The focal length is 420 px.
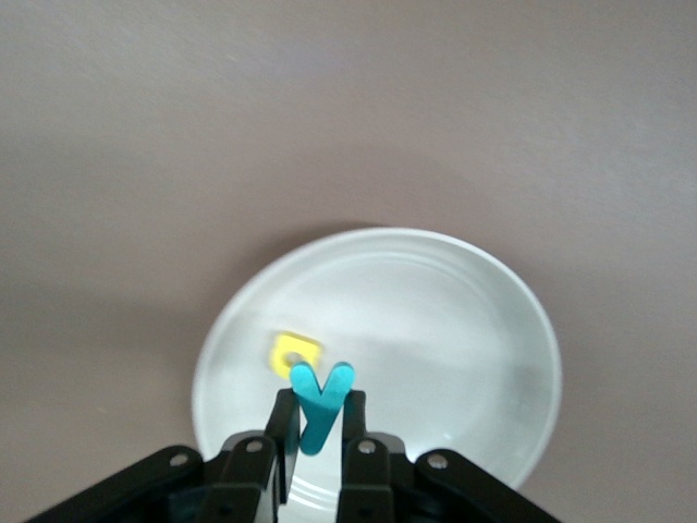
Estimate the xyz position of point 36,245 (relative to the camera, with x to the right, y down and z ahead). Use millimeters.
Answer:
(-162, -9, 215)

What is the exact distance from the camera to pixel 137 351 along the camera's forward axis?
0.766 feet

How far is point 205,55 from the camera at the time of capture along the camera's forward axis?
7.90 inches

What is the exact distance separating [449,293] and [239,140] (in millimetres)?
137

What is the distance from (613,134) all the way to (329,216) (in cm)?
16.1

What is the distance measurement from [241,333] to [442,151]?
0.467 feet

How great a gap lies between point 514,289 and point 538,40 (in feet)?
0.418

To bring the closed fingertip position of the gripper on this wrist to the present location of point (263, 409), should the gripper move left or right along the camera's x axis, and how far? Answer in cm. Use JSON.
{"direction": "left", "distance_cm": 4.0}

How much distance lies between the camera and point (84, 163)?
0.207 m

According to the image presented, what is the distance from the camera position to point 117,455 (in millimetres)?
247

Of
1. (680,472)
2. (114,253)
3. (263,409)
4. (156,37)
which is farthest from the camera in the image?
(680,472)

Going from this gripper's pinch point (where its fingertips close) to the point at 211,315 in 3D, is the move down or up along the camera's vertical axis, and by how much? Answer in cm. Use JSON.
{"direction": "up", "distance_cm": 3.1}

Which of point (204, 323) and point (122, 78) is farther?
point (204, 323)

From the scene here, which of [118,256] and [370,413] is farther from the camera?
[370,413]

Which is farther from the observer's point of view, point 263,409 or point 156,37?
point 263,409

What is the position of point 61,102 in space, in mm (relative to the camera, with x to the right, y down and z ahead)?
(-139, -77, 200)

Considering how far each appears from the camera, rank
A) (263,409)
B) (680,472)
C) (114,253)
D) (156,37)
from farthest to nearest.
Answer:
(680,472), (263,409), (114,253), (156,37)

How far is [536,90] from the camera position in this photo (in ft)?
0.717

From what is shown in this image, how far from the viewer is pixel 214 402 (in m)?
0.224

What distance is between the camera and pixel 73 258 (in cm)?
21.8

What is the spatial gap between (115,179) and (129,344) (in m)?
0.090

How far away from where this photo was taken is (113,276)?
22.2 centimetres

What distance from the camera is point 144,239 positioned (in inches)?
8.62

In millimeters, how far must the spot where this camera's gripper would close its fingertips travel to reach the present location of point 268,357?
77

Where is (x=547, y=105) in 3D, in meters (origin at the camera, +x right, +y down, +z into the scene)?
(0.103, -0.083, 0.221)

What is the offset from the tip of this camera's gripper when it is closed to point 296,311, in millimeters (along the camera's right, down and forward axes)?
(-19, -34, 64)

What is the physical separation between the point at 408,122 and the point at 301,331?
0.125 metres
